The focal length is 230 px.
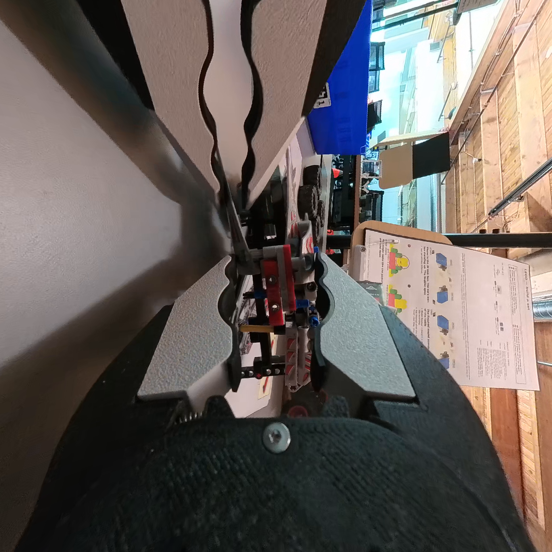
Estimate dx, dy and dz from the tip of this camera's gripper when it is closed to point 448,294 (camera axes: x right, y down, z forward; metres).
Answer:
(0.359, 0.054, 0.329)

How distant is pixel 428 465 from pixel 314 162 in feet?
1.752

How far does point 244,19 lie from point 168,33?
2.6cm

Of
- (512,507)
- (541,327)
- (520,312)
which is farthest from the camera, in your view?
(541,327)

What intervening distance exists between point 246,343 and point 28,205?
18.4 centimetres

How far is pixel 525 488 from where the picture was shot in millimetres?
3734

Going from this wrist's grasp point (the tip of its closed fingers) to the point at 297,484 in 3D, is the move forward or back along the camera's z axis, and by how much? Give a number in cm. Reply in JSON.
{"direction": "back", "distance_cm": 10.9}

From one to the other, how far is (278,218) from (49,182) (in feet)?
0.385

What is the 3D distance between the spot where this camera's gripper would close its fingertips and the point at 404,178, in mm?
2047

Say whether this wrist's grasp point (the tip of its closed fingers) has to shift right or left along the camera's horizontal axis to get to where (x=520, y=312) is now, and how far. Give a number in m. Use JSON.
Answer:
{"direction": "right", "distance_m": 0.551}

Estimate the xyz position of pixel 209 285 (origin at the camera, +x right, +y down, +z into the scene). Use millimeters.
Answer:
(-29, 4, 102)

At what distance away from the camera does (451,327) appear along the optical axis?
470 millimetres

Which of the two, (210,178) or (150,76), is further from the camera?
(210,178)

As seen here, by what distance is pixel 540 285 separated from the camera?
284.3cm

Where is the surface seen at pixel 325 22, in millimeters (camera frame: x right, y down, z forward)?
(17, -88, 80)

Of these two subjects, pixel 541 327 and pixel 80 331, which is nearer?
pixel 80 331

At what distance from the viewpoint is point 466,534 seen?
0.038 meters

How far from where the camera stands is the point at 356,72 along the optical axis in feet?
1.094

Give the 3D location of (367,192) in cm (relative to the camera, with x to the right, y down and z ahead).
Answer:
(87.9, -79.9, 222.3)

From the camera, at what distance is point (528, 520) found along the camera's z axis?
3.585 m

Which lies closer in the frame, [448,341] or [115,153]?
[115,153]

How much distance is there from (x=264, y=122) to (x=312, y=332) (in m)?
0.123

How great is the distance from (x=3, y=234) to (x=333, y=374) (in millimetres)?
111

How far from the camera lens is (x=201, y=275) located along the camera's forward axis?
0.163 meters

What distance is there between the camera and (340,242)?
90.6cm

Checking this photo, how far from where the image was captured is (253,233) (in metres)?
0.167

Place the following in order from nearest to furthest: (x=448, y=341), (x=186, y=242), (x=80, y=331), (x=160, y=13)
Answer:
(x=160, y=13) < (x=80, y=331) < (x=186, y=242) < (x=448, y=341)
